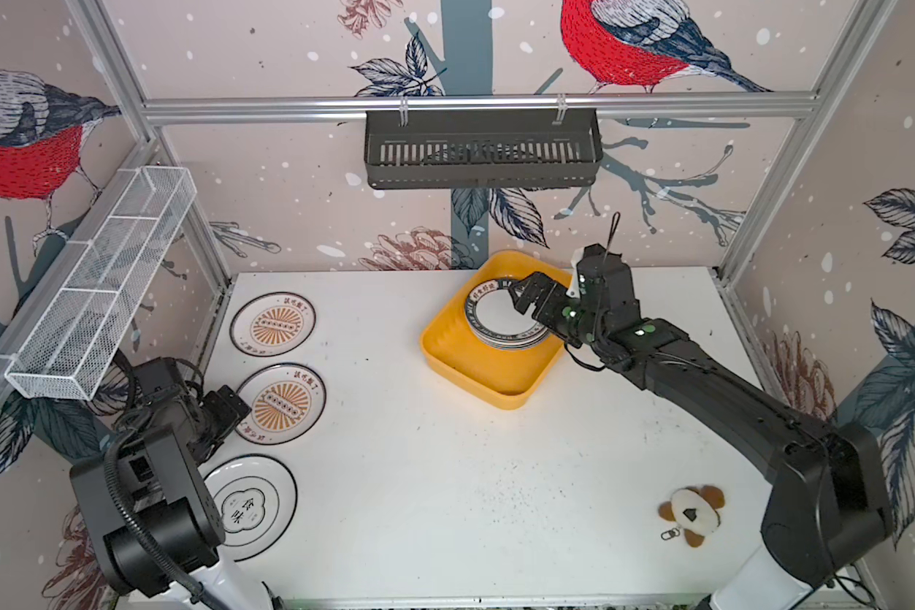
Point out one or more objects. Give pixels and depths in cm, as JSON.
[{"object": "white wire mesh shelf", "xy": [104, 272], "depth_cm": 80.8}, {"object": "brown white plush toy", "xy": [695, 511], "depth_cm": 84.4}, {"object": "black hanging wire basket", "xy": [402, 150], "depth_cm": 95.1}]
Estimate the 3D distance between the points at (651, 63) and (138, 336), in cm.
102.9
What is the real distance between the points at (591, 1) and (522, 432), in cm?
73.2
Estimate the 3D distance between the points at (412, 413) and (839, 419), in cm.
74.5
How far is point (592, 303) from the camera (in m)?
0.677
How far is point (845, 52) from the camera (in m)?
0.863
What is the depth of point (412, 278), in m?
1.248
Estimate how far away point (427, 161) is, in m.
1.062
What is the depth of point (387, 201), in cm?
112.8
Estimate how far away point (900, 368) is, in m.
0.775
